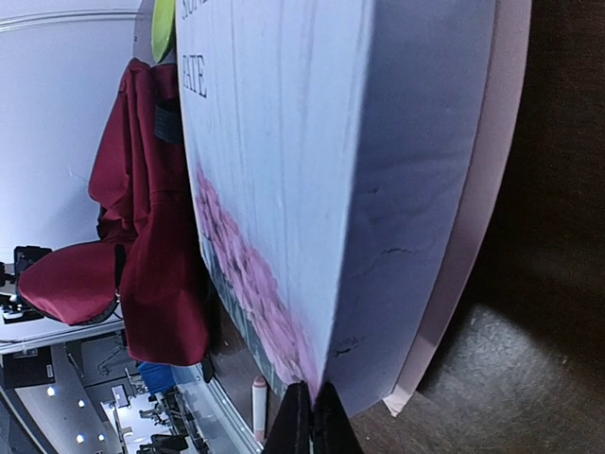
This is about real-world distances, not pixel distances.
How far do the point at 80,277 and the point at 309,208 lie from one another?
1.175 ft

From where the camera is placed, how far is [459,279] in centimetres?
8.5

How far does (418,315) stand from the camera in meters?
0.09

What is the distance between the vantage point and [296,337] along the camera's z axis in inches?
3.54

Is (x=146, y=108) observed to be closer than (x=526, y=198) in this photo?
No

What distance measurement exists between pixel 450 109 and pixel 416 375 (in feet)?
0.31

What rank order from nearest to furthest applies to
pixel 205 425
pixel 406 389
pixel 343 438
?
1. pixel 343 438
2. pixel 406 389
3. pixel 205 425

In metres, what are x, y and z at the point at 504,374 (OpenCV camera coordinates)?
(0.071, 0.053, 0.091)

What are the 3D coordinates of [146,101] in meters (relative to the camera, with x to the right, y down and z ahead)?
(-0.171, -0.131, 0.295)

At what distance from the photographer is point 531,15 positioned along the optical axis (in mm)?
64

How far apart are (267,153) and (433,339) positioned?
7.8 centimetres

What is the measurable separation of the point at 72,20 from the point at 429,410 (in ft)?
3.75

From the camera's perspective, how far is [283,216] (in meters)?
0.08

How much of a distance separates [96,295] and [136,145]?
0.17 meters

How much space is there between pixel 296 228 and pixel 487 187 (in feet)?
0.16

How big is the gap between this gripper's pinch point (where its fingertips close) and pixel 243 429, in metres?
0.39

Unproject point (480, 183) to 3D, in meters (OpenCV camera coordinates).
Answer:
(0.043, -0.010, 0.071)

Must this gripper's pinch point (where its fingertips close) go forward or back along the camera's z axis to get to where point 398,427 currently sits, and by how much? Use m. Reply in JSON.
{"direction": "forward", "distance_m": 0.047}

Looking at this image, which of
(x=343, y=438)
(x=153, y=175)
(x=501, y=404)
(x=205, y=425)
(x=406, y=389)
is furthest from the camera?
(x=205, y=425)

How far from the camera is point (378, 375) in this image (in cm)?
9.8

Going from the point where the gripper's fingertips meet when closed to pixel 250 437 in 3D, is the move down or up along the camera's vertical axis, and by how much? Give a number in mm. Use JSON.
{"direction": "down", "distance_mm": 233}

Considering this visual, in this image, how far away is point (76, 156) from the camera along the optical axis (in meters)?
0.77

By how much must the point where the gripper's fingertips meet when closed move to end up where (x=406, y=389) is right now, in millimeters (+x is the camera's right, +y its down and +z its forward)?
(38, 11, 21)

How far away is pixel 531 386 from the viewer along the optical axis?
8.2cm

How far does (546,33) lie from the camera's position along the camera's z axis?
0.06m

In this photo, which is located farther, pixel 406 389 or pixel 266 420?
pixel 266 420

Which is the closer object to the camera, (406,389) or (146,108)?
(406,389)
